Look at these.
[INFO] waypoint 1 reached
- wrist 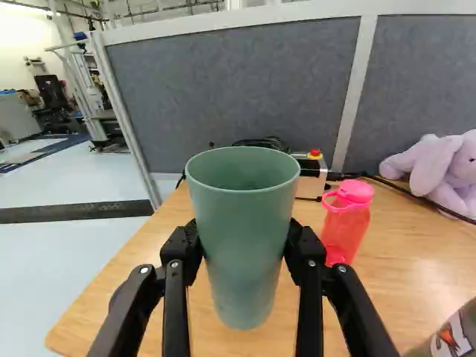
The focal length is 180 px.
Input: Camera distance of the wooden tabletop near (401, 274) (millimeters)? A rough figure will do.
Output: about 324 millimeters
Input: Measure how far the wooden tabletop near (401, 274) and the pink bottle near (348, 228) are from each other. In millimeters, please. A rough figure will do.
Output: about 161 millimeters
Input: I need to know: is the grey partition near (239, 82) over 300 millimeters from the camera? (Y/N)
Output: Y
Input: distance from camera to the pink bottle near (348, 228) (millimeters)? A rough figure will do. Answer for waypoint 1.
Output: about 289 millimeters
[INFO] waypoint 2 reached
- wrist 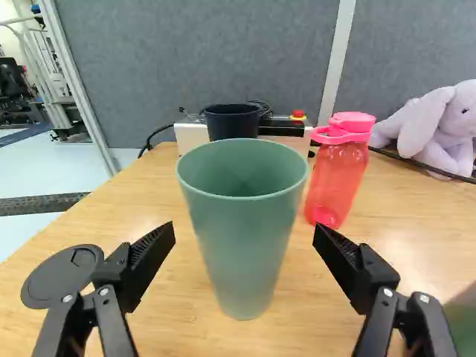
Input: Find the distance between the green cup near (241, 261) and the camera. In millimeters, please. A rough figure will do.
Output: about 116 millimeters
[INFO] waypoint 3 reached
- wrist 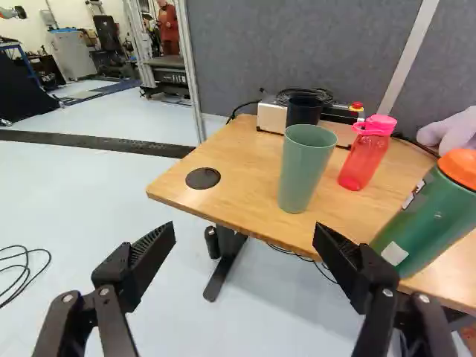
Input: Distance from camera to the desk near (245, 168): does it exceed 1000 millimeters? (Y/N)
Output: N
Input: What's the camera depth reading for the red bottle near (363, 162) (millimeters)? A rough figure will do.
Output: about 393 millimeters
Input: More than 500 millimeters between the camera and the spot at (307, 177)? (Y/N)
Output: N
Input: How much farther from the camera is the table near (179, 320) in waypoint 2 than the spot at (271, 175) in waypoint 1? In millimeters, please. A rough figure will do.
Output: 28 millimeters
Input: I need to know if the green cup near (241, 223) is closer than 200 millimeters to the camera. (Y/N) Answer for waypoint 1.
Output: Y
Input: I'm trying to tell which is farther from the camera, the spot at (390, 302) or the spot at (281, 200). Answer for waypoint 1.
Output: the spot at (390, 302)
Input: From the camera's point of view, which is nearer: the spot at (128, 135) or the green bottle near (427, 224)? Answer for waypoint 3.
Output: the green bottle near (427, 224)
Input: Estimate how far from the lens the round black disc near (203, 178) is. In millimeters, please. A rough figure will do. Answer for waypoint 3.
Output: about 474 millimeters
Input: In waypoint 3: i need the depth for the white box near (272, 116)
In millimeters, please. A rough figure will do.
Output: about 646 millimeters
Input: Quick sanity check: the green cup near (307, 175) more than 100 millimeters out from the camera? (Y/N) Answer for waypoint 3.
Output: Y
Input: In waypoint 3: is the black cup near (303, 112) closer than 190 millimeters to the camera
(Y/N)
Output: N
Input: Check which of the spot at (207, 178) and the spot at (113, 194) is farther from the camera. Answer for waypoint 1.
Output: the spot at (113, 194)
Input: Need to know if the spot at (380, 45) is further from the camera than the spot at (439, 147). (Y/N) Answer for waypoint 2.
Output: Y
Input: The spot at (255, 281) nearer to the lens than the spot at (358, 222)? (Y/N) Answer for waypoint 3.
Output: N
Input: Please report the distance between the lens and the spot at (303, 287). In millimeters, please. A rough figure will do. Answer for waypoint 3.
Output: about 883 millimeters
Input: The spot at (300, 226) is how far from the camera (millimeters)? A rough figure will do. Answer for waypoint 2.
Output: about 294 millimeters
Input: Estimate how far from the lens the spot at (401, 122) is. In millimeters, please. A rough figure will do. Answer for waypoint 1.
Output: about 561 millimeters
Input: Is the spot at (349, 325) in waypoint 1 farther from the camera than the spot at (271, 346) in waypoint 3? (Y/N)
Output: N
